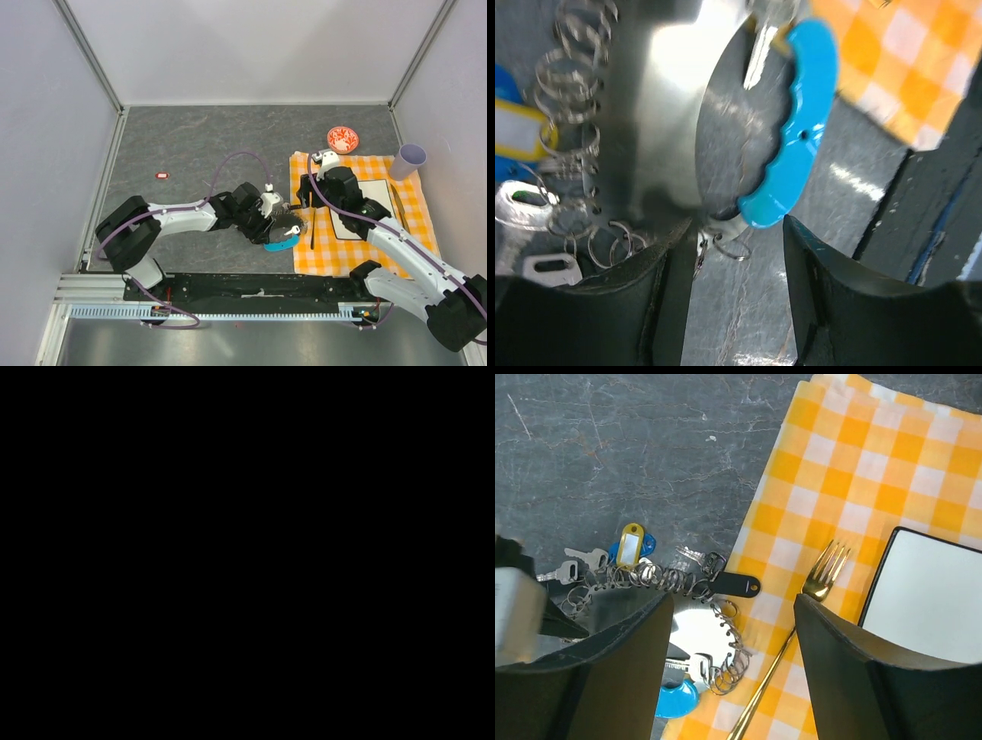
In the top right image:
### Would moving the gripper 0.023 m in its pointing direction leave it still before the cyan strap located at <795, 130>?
Yes.

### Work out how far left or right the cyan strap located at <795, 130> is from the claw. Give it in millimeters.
31 mm to the right.

